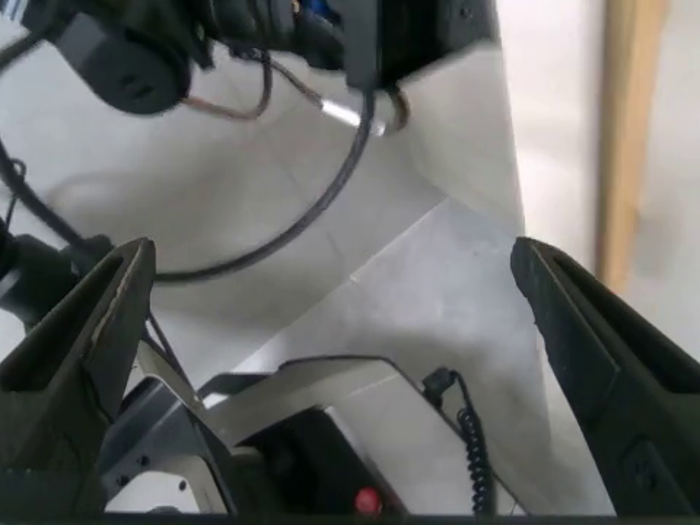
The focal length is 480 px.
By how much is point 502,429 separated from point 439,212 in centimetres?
42.3

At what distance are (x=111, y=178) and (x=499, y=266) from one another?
0.64 m

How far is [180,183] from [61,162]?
0.16m

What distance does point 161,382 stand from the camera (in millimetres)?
411

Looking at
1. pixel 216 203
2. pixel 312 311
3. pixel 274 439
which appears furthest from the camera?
pixel 312 311

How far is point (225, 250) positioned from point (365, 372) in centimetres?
34.7

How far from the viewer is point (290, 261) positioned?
877mm

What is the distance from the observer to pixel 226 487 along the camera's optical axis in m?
0.36

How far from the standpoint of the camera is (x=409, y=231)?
96.5 cm

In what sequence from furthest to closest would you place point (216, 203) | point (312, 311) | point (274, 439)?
1. point (312, 311)
2. point (216, 203)
3. point (274, 439)

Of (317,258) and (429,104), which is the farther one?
(317,258)

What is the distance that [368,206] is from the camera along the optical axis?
2.923 feet

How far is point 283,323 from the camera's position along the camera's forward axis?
3.163 feet

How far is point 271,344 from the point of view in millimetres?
951

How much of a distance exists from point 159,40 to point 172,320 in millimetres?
686

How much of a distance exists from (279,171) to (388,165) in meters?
0.21

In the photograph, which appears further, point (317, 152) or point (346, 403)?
point (317, 152)

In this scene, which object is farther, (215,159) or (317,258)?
(317,258)

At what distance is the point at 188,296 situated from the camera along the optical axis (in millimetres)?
809

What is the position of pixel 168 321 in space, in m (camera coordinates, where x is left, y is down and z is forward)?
(0.324, 0.106, 0.820)

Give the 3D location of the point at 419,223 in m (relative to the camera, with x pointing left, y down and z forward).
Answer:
(-0.135, -0.077, 0.964)

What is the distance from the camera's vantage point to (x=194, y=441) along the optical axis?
397mm

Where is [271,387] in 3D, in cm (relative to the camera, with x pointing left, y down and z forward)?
(10.6, 16.7, 63.1)
